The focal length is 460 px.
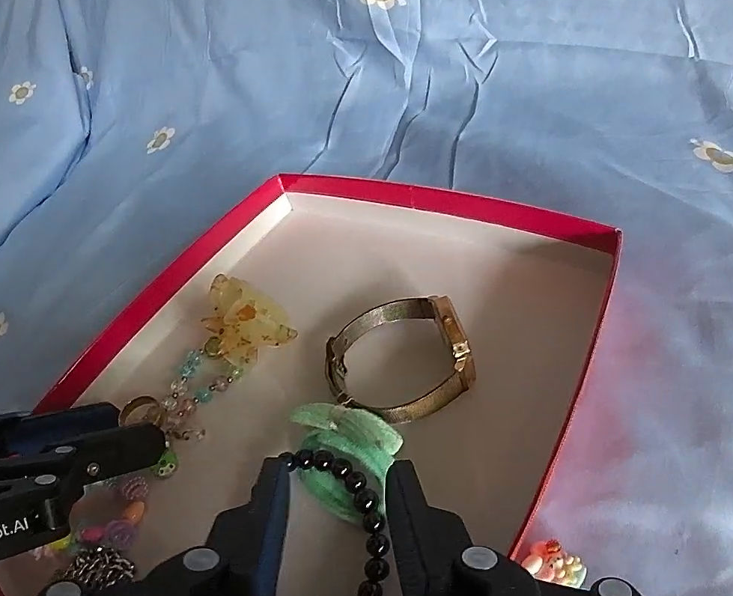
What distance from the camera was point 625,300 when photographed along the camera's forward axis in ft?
0.63

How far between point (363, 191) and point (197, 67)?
0.39 meters

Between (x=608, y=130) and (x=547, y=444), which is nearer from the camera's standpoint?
(x=547, y=444)

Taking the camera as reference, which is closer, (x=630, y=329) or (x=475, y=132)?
(x=630, y=329)

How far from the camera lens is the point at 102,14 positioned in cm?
54.0

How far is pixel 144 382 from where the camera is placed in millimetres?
215

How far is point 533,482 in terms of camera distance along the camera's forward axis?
0.455ft

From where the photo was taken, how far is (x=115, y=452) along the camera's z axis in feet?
0.48

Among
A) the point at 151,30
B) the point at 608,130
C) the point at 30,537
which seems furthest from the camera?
the point at 151,30

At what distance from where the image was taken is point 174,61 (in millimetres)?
516

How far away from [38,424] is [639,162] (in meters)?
0.37

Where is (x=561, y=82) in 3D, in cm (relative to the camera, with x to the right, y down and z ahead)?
(16.6, -18.5, 33.6)

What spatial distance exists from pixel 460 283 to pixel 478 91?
23.5 cm

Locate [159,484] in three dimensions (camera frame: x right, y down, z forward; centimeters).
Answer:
(-8.7, 7.7, 16.9)

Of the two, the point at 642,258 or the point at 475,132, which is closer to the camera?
the point at 642,258

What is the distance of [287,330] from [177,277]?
0.263ft

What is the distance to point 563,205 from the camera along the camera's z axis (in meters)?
0.24

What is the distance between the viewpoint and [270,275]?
257mm

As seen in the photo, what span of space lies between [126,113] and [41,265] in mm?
302

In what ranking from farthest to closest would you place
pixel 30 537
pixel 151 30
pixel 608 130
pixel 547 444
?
1. pixel 151 30
2. pixel 608 130
3. pixel 547 444
4. pixel 30 537

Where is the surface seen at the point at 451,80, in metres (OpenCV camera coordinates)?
(0.079, -0.199, 0.382)

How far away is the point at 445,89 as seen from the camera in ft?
1.26

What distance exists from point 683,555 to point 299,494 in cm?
14.0
